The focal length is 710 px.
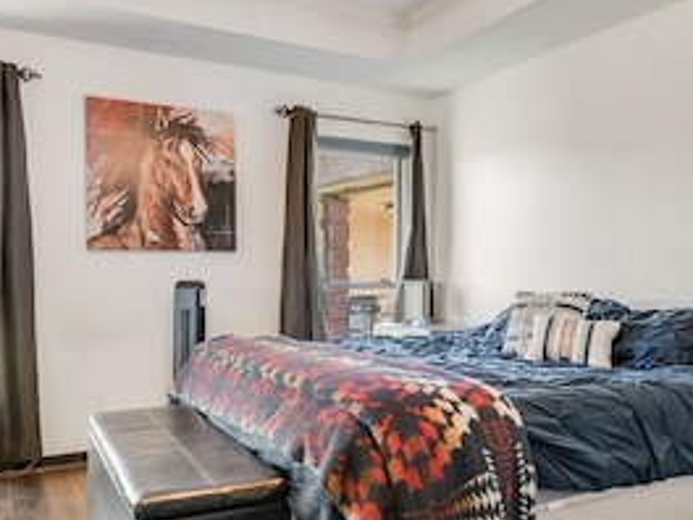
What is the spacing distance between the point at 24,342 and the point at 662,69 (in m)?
3.65

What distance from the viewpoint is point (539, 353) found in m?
3.32

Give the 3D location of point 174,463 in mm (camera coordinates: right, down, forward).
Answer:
(-528, 628, 2194)

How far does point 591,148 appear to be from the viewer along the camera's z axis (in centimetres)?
400

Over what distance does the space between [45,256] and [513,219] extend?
2861 mm

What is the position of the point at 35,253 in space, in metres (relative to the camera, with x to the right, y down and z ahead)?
(-1.75, -0.04, 4.02)

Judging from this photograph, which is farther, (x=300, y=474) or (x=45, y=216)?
(x=45, y=216)

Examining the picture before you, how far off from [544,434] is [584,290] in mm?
2086

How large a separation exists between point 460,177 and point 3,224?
2975 millimetres

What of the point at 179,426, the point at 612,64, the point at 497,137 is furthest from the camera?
the point at 497,137

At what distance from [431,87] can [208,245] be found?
1.98m

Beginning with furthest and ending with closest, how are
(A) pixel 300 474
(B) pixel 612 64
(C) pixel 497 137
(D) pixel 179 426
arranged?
(C) pixel 497 137, (B) pixel 612 64, (D) pixel 179 426, (A) pixel 300 474

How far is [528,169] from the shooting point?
4.46 meters

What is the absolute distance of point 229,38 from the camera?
4040mm

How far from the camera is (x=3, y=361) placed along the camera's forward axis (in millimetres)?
3816

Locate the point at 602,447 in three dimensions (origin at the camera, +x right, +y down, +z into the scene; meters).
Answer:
(0.81, 0.59, 2.20)

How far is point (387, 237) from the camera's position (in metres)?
5.39

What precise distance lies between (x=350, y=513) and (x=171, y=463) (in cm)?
70

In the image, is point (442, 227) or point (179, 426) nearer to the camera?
point (179, 426)

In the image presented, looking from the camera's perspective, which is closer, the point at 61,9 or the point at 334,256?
the point at 61,9

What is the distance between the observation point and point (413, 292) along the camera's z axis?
16.6ft

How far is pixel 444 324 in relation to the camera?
501 cm

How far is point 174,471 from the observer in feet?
6.93
